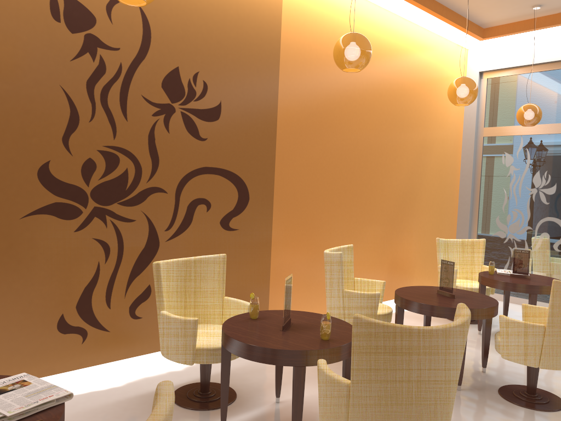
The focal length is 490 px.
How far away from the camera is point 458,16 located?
652 centimetres

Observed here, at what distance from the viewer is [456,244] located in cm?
651

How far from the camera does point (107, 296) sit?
12.7 feet

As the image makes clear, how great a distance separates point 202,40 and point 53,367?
2946 millimetres

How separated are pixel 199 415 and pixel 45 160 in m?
2.10

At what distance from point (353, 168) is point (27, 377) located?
4.47 m

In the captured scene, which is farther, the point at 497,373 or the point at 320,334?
the point at 497,373

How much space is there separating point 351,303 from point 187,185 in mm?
1814

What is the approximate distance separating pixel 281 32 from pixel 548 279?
4005mm

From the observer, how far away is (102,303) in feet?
12.7

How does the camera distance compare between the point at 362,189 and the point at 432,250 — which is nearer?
the point at 362,189

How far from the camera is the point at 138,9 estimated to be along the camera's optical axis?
3899mm

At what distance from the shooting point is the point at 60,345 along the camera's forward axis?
3654 mm

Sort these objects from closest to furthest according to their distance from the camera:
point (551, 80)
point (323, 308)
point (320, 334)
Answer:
point (320, 334), point (323, 308), point (551, 80)

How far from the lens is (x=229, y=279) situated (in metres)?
4.72

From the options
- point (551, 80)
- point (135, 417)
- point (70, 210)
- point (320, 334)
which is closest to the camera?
point (320, 334)

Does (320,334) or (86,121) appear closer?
(320,334)

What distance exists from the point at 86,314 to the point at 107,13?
2328 mm

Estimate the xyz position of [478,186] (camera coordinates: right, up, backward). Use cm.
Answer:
(310, 38, -763)

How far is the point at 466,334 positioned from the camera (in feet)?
7.72

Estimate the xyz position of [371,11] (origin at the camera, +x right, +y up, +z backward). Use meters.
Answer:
(1.11, 2.43, -5.94)

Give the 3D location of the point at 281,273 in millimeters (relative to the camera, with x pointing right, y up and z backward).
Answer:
(9, -676, -5190)

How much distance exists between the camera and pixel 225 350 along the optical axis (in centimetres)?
306
